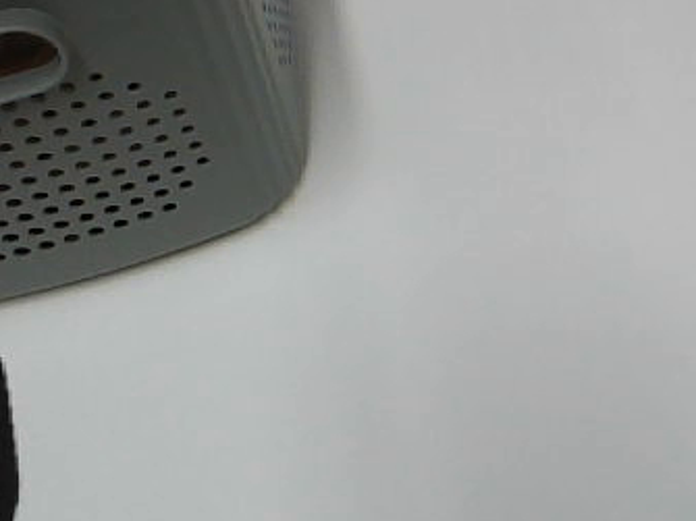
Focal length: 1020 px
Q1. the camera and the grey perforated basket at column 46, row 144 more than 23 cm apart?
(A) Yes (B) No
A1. (A) Yes

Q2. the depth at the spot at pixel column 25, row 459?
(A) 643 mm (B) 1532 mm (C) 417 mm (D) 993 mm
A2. (C) 417 mm

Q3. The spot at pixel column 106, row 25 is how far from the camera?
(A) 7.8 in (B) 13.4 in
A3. (B) 13.4 in

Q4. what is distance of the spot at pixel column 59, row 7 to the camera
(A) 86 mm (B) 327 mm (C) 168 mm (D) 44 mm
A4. (B) 327 mm

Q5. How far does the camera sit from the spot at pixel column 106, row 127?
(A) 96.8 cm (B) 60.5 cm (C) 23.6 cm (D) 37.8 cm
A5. (D) 37.8 cm

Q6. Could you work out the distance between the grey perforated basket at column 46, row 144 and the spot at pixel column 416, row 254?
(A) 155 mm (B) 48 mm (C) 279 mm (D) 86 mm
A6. (A) 155 mm

